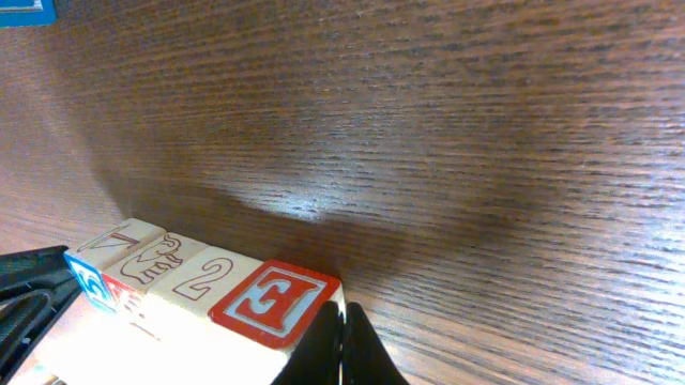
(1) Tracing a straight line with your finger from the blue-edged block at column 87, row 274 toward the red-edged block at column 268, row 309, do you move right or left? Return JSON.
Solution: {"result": "right"}
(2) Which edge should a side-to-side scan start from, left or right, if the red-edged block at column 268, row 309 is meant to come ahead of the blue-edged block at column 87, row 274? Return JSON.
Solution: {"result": "right"}
